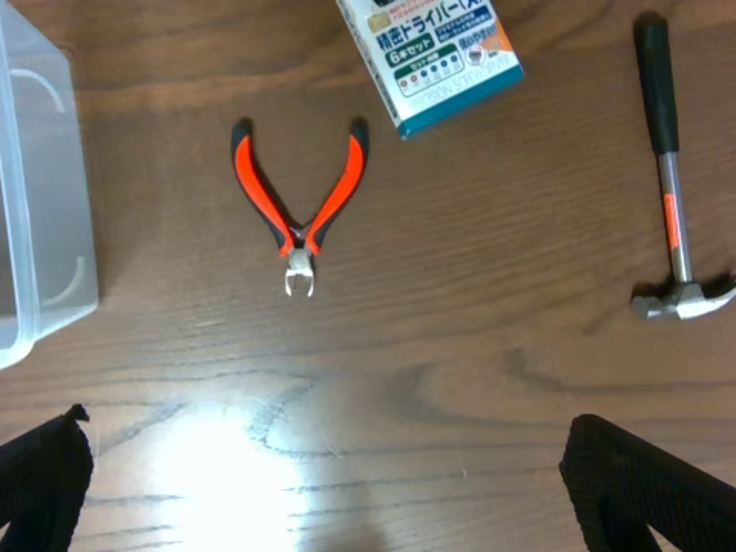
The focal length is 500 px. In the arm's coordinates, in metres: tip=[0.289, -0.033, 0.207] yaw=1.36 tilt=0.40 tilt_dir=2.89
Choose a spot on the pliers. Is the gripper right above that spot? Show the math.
Pliers: pixel (298, 239)
Spot straight below the gripper: (316, 318)
Offset right in the picture: about -0.012 m
Offset up in the picture: about 0.048 m
Picture right, in the arm's axes = (cos(yaw), sin(yaw)) = (cos(1.36), sin(1.36)) = (0.209, 0.978)
Picture up, in the arm's axes = (-sin(yaw), cos(yaw)) = (-0.978, 0.209)
Move = offset right * picture right + offset up * picture up = -0.012 * (0.209, 0.978) + 0.048 * (-0.978, 0.209) = (-0.049, -0.002) m
New position = tip + move = (0.289, -0.033) + (-0.049, -0.002) = (0.240, -0.035) m
Length of the move = sqrt((-0.049)^2 + (-0.002)^2) = 0.049 m
Lined up (within 0.02 m)? 0.049 >= 0.02, so no
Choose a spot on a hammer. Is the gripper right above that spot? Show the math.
Hammer: pixel (689, 299)
Spot straight below the gripper: (316, 318)
Offset right in the picture: about 0.225 m
Offset up in the picture: about 0.014 m
Picture right, in the arm's axes = (cos(yaw), sin(yaw)) = (cos(1.36), sin(1.36)) = (0.209, 0.978)
Picture up, in the arm's axes = (-sin(yaw), cos(yaw)) = (-0.978, 0.209)
Move = offset right * picture right + offset up * picture up = 0.225 * (0.209, 0.978) + 0.014 * (-0.978, 0.209) = (0.033, 0.223) m
New position = tip + move = (0.289, -0.033) + (0.033, 0.223) = (0.322, 0.190) m
Length of the move = sqrt(0.033^2 + 0.223^2) = 0.225 m
Lined up (within 0.02 m)? 0.225 >= 0.02, so no
